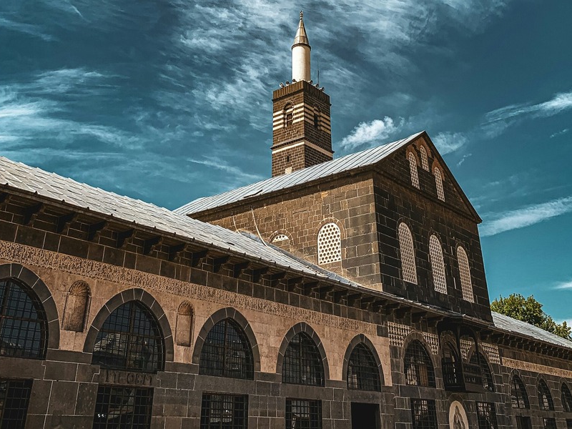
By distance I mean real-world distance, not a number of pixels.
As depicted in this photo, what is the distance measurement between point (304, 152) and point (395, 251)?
15349mm

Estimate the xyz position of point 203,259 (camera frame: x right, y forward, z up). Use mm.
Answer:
(-2006, 13588, -1087)

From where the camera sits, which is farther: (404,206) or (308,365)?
(404,206)

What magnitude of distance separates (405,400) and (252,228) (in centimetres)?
985

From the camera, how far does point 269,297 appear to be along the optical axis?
14.9 metres

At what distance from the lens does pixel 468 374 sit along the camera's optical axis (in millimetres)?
20503

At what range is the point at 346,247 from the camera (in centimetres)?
2057

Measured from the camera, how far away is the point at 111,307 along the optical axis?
11.5 meters

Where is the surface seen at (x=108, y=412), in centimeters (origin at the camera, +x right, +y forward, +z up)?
(-348, 1101, -388)

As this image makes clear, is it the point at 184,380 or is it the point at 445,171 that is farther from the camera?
the point at 445,171

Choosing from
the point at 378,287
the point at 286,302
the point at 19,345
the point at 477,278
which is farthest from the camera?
the point at 477,278

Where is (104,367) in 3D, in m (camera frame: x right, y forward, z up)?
(-3.59, 11.07, -3.02)

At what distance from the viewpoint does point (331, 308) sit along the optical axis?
54.6 feet

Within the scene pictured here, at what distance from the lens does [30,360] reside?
10019 millimetres

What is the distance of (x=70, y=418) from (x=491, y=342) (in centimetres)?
1888

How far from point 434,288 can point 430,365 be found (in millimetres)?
3457

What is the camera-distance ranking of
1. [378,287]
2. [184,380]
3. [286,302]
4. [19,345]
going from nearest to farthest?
[19,345] < [184,380] < [286,302] < [378,287]

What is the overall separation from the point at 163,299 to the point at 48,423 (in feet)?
11.2

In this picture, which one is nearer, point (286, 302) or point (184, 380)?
point (184, 380)

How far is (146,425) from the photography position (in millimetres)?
11421

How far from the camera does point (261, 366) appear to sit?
14.0m

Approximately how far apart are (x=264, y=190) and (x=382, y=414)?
11.1 metres

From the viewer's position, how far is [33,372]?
1000 centimetres
